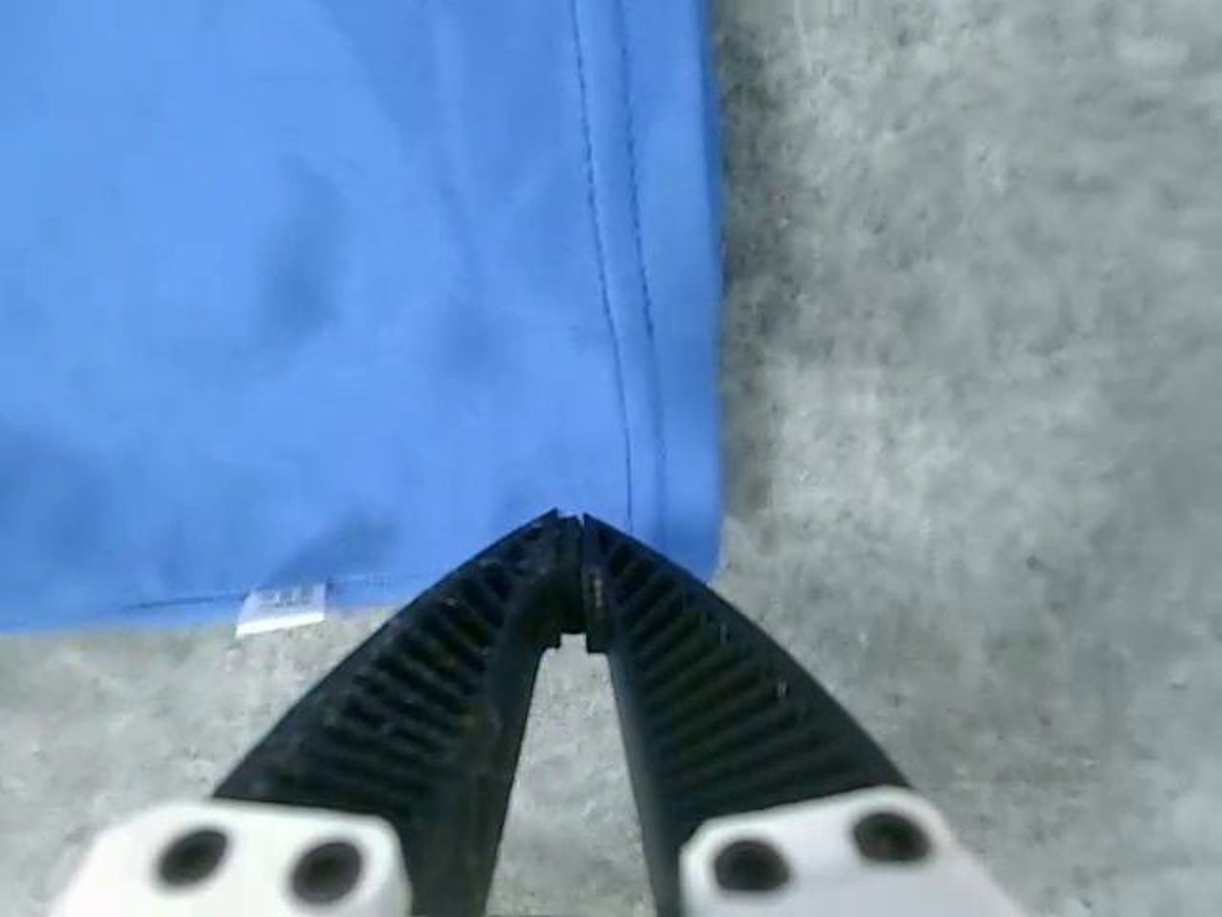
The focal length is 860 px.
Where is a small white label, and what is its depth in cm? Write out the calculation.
Location: (283, 608)
Endpoints: (237, 616), (326, 600)
Span in the image = √((326 - 237)² + (616 - 600)²) = 90 px
Physical span ≈ 1.9 cm
Distance = focal length · physical span / span in the image = 860 · 1.9 / 90 = 18.2 cm
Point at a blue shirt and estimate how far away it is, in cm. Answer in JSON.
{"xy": [346, 268], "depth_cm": 14.9}
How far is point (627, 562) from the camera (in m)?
0.127
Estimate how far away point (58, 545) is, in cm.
17.2
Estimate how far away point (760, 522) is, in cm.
16.9
